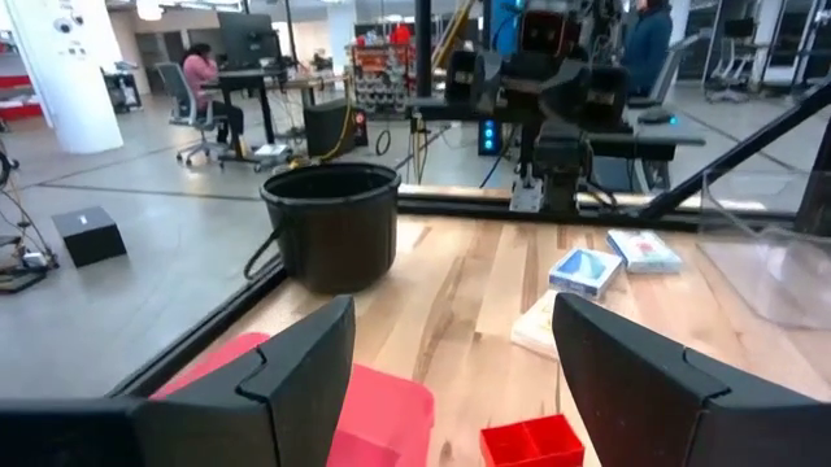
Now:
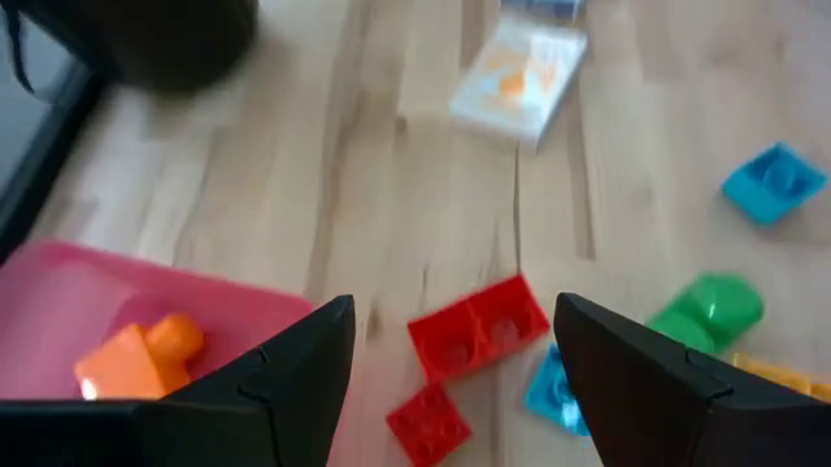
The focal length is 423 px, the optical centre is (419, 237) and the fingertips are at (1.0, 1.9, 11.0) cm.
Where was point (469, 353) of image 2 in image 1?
[524, 456]
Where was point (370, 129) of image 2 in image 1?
[456, 334]
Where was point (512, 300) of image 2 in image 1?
[556, 434]
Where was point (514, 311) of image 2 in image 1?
[558, 438]
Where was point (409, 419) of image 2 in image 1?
out of view
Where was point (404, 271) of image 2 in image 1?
[473, 421]
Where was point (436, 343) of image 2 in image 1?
[501, 447]
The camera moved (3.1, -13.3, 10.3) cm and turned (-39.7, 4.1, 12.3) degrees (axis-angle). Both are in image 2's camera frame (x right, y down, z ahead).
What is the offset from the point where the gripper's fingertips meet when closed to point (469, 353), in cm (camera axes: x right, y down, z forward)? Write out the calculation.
In image 1: (524, 456)
Lens distortion: small
With the camera's turn undone = (524, 456) rotated by (39.7, -4.1, -12.3) degrees = (494, 124)
Shift in y = 124 - 353 = -229 px
Pixels from centre = 124 - 237 = -113 px
Depth = (focal length × move down - pixels from centre × move ahead) / shift = (423 × (-13.3) - (-113) × 10.3) / (-229) = (-5625.9 - (-1163.9)) / (-229) = -4462 / (-229) = 19.5 cm
Right of the camera = (x - centre x) × depth / focal length = (469 - 419) × 19.5 / 423 = 2.3 cm
Down from the camera = (y - centre y) × depth / focal length = (353 - 237) × 19.5 / 423 = 5.3 cm
From the fingertips = (right, down, depth) - fingertips = (2.3, 5.3, 19.5) - (1.0, 1.9, 11.0) = (1.3, 3.4, 8.5) cm
Between the fingers? no
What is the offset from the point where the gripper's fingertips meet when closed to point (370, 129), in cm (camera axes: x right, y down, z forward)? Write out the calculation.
In image 1: (456, 334)
Lens distortion: small
With the camera's turn undone = (456, 334) rotated by (39.7, -4.1, -12.3) degrees = (414, 18)
Shift in y = 18 - 129 = -111 px
Pixels from centre = 18 - 237 = -219 px
Depth = (focal length × move down - pixels from centre × move ahead) / shift = (423 × (-13.3) - (-219) × 10.3) / (-111) = (-5625.9 - (-2255.7)) / (-111) = -3370.2 / (-111) = 30.4 cm
Right of the camera = (x - centre x) × depth / focal length = (370 - 419) × 30.4 / 423 = -3.5 cm
Down from the camera = (y - centre y) × depth / focal length = (129 - 237) × 30.4 / 423 = -7.8 cm
From the fingertips = (right, down, depth) - fingertips = (-3.5, -7.8, 30.4) - (1.0, 1.9, 11.0) = (-4.5, -9.7, 19.4) cm
Between the fingers? no
